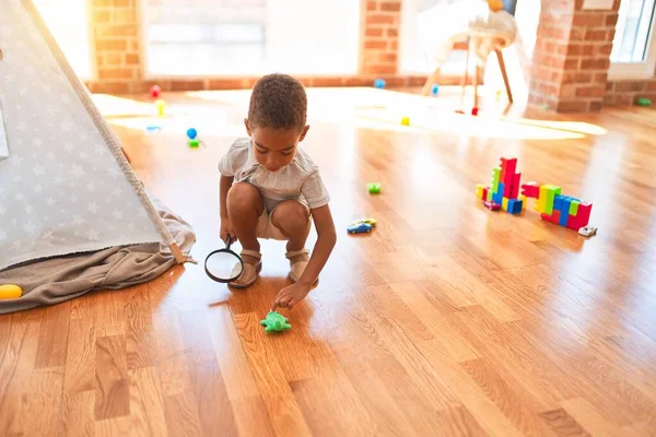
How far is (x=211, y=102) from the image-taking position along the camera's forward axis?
4.11 m

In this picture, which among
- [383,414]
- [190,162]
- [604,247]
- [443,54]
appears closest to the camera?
[383,414]

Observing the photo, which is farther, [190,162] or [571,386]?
[190,162]

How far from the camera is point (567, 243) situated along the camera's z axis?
2.12 m

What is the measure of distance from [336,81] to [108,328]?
346cm

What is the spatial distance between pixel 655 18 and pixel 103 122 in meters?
3.99

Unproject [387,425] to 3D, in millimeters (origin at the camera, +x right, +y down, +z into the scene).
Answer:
(112, 388, 1243)

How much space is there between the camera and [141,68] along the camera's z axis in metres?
4.36

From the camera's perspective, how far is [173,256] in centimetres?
188

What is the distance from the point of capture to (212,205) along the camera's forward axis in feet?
7.69

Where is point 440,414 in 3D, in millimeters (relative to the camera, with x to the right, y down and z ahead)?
(216, 378, 1278)

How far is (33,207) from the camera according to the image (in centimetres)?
174

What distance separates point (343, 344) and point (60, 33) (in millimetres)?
3648

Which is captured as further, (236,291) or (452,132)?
(452,132)

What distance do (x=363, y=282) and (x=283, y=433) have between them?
0.67m

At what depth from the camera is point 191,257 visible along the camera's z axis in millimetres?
1931

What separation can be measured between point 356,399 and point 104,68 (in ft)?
11.7

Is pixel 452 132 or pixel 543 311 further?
pixel 452 132

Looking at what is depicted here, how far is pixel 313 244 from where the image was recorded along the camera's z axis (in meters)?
2.03

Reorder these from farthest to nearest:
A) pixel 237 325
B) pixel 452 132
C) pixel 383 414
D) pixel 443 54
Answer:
pixel 443 54 → pixel 452 132 → pixel 237 325 → pixel 383 414

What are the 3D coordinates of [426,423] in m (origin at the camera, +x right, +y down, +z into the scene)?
(0.19, 0.39, 1.25)

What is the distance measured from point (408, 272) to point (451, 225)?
0.42m

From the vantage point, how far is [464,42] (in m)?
4.40
